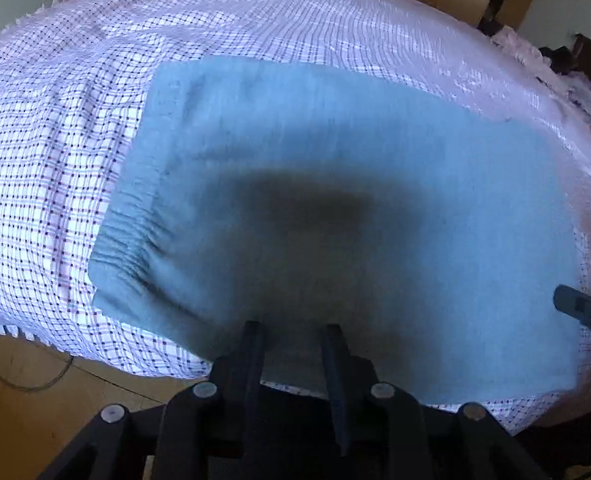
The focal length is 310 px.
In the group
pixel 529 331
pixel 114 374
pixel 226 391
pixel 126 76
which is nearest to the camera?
pixel 226 391

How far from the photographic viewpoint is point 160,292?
0.12 meters

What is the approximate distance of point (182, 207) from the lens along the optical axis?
13.6 centimetres

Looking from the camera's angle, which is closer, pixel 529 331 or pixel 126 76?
pixel 529 331

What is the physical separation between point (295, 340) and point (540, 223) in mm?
196

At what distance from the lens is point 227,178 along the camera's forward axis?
0.14m

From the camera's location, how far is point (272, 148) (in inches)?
5.90

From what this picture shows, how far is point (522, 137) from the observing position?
19.5 centimetres

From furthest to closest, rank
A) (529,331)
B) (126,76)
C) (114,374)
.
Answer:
(114,374)
(126,76)
(529,331)

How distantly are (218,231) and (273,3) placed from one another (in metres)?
0.35

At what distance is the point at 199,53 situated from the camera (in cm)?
18.3

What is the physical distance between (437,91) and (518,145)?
0.278 ft

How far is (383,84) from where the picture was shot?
0.17m

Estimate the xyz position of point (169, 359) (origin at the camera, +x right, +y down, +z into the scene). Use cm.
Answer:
(-6.4, 6.0, 13.7)

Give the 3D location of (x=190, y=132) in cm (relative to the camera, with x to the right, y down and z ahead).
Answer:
(-5.3, -5.5, 14.3)

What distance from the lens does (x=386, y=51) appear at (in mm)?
283

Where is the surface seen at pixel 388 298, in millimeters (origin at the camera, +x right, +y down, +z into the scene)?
(44, 27, 136)

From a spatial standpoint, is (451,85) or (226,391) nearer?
(226,391)

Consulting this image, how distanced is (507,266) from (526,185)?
7.8 centimetres

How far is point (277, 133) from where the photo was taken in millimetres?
150

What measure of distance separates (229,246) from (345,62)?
193 mm

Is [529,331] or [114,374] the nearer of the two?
[529,331]

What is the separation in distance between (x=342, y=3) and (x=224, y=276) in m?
0.48
